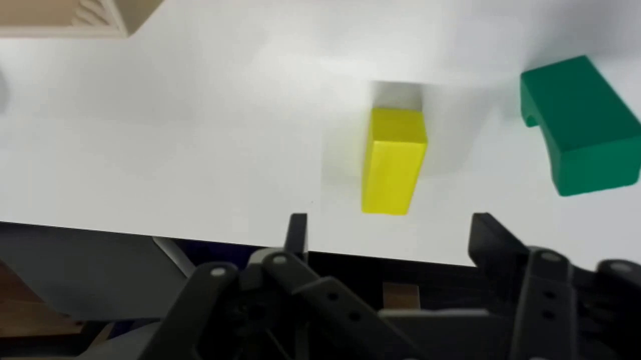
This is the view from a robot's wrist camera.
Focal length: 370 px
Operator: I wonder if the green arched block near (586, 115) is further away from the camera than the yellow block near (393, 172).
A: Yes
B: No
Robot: B
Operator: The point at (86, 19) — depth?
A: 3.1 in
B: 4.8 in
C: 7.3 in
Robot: B
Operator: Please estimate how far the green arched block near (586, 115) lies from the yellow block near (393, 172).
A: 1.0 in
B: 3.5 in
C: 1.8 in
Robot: B
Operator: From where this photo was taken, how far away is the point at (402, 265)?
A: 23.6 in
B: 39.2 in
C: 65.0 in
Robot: C
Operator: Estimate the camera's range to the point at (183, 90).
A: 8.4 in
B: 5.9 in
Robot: A
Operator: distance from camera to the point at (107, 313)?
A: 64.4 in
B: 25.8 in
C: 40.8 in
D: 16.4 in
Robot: C
